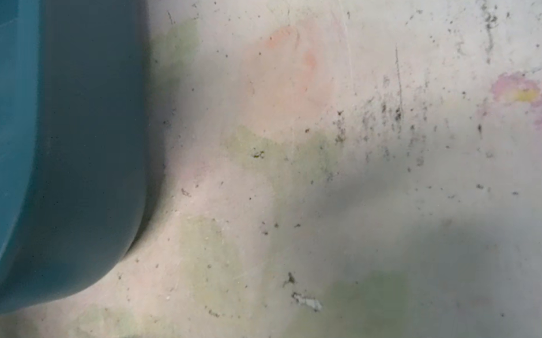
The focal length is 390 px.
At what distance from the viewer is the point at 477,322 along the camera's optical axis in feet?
0.403

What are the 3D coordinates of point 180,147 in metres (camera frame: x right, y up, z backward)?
(-0.039, 0.009, -0.175)

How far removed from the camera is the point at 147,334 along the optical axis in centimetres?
16.5

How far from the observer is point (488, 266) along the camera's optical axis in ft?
0.408

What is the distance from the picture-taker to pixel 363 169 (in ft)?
0.474

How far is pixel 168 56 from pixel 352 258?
12.1 cm

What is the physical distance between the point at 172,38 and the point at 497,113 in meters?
0.143

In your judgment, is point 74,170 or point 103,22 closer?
point 74,170

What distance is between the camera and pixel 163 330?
16.3 cm

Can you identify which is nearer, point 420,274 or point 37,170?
point 37,170

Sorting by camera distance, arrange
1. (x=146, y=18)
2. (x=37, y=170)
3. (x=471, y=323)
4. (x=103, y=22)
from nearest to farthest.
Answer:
(x=37, y=170)
(x=471, y=323)
(x=103, y=22)
(x=146, y=18)

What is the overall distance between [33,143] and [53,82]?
0.062 ft

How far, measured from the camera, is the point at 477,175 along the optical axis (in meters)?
0.130

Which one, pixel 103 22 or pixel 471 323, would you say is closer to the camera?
pixel 471 323

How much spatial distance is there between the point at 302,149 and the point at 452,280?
0.069m

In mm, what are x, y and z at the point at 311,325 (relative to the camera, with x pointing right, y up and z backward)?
(15, -52, -142)

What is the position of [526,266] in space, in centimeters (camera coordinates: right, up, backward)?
(8.2, -2.9, -12.0)

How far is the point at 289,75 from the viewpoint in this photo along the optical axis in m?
0.162

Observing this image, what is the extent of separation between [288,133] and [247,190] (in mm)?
27

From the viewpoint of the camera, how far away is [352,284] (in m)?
0.139

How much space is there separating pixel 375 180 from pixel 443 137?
2.8cm

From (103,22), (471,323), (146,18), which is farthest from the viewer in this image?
(146,18)

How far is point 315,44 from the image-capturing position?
160 millimetres
